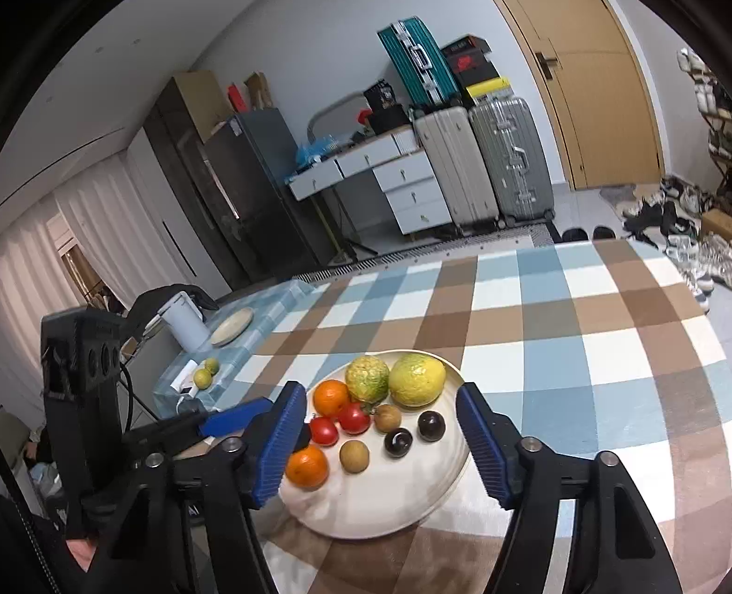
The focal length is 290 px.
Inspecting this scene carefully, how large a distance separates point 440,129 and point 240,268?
2.535 metres

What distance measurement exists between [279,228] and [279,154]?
658 millimetres

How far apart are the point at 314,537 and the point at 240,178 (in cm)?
259.7

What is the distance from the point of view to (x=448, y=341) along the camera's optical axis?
12.83 inches

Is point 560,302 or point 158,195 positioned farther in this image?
point 158,195

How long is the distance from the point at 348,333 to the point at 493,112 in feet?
5.324

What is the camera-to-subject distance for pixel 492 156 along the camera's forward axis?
4.814ft

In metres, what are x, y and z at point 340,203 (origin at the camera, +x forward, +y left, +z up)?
(2.574, 0.244, 0.878)

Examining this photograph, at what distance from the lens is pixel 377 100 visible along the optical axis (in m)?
1.559

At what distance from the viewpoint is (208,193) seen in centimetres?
252.4

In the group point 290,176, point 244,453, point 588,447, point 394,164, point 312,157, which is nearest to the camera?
point 244,453

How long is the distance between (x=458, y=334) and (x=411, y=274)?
0.208 meters

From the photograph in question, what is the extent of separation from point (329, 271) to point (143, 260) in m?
2.612

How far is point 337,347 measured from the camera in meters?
0.424

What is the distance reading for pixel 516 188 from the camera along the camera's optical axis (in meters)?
1.504

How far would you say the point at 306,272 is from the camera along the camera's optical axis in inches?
100.20

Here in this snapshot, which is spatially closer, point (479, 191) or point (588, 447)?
point (588, 447)

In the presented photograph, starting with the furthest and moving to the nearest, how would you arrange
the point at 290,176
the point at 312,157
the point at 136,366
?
the point at 290,176 → the point at 312,157 → the point at 136,366

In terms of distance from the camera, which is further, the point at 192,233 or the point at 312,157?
the point at 192,233

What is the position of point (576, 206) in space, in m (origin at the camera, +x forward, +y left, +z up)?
(1.577, -1.497, 0.690)

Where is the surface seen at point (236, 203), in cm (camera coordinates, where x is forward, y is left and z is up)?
(239.8, 122.4, 89.5)

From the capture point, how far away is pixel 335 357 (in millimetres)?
402

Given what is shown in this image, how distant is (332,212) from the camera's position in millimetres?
2580
